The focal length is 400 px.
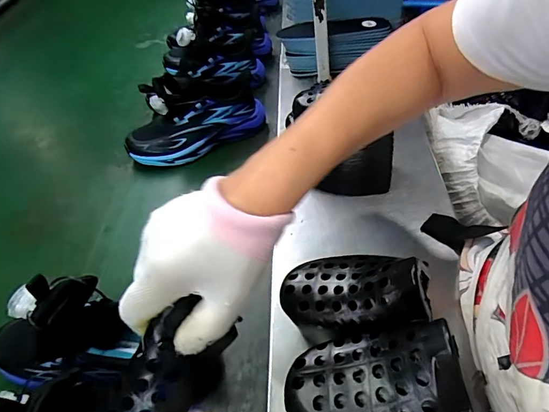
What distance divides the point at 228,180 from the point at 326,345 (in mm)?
148

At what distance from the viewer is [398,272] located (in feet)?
0.978

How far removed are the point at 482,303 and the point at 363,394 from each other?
0.540 ft

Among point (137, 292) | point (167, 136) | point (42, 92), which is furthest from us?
point (42, 92)

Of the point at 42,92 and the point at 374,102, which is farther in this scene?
the point at 42,92

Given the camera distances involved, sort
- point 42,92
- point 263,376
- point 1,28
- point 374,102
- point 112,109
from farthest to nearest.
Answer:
1. point 42,92
2. point 1,28
3. point 112,109
4. point 263,376
5. point 374,102

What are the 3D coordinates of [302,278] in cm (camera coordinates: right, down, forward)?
(2.6, 6.3, 34.9)

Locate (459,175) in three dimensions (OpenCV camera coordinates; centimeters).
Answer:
(35.1, -5.8, 69.9)

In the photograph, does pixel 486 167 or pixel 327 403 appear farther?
pixel 486 167

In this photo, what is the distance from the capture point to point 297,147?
26.6cm

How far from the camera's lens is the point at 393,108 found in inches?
11.99

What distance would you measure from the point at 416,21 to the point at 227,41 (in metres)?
0.532

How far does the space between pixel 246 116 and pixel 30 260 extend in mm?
357

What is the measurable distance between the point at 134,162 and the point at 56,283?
32.8cm

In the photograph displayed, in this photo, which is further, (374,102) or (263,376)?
(263,376)

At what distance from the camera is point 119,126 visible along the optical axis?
0.748 m

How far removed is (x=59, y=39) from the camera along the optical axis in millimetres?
1103

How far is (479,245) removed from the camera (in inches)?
16.49

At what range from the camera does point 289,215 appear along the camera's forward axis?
10.23 inches

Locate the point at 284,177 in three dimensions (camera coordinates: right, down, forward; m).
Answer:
(0.008, -0.019, 0.261)

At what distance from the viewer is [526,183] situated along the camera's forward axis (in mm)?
693

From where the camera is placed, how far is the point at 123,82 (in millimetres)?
836

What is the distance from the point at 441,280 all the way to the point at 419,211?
0.102 m
